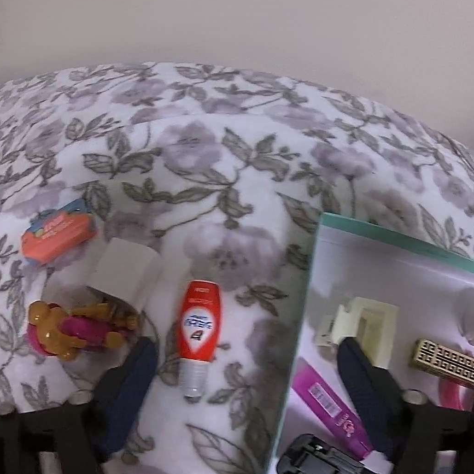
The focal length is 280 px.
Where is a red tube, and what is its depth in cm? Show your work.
Pixel: (198, 323)
Edges: (176, 337), (217, 343)
Apparent size = √((217 − 176)² + (343 − 337)²) = 41 px
Physical size ≈ 2.6 cm
Distance from the camera = focal length × physical size / apparent size = 280 × 2.6 / 41 = 17.8 cm
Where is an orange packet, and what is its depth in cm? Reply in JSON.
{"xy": [57, 231], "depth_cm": 19.3}
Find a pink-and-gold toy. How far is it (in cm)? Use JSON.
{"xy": [71, 328], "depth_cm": 15.0}
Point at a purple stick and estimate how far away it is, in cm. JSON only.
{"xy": [331, 406], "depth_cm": 16.1}
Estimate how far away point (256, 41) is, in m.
0.299
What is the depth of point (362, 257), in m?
0.218
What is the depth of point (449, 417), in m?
0.058
